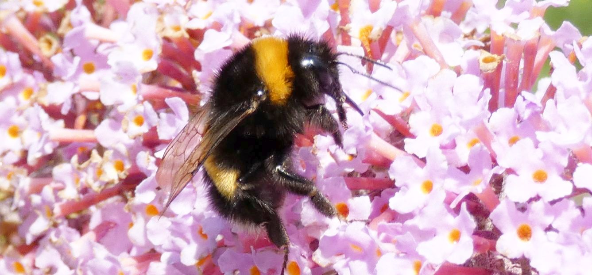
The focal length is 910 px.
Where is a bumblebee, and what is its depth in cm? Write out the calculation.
Location: (259, 131)
Endpoints: (214, 208), (312, 40)
Size in pixels = √((312 − 214)² + (208 − 40)²) = 194 px
Real size ≈ 1.7 cm
Distance from the camera = focal length × real size ÷ size in pixels = 910 × 1.7 ÷ 194 = 8.0 cm
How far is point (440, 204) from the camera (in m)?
0.077
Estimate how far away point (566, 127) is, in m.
0.077
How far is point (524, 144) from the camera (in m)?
0.076
